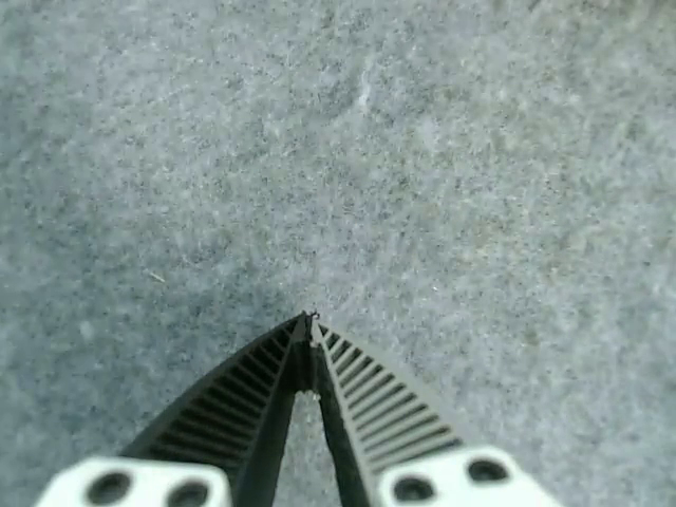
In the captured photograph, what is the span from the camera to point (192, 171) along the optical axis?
0.144 meters

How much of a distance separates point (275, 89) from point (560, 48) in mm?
88

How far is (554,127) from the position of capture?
143 millimetres

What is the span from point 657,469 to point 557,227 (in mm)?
72

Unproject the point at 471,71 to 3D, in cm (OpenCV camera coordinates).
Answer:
(4.1, -5.6, 14.6)

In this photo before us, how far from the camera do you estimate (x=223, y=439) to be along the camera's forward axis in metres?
0.086

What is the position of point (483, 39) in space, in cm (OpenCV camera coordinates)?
(4.5, -6.6, 14.7)

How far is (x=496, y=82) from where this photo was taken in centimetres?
14.6

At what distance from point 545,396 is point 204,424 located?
3.75 inches

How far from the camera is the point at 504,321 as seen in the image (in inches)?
5.40

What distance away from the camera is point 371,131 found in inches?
5.69

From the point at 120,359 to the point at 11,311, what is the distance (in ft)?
0.119

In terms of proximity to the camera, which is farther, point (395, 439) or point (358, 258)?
point (358, 258)

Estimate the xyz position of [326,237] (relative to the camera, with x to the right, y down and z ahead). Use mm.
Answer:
(-3, -5, 141)

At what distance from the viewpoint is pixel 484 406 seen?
0.134m

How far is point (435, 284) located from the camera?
139 millimetres

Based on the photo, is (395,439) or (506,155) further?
(506,155)

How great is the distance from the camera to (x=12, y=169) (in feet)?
0.479

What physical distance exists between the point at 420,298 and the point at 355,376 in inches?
1.75

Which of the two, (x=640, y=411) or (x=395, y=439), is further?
(x=640, y=411)

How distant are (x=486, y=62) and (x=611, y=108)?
0.040m
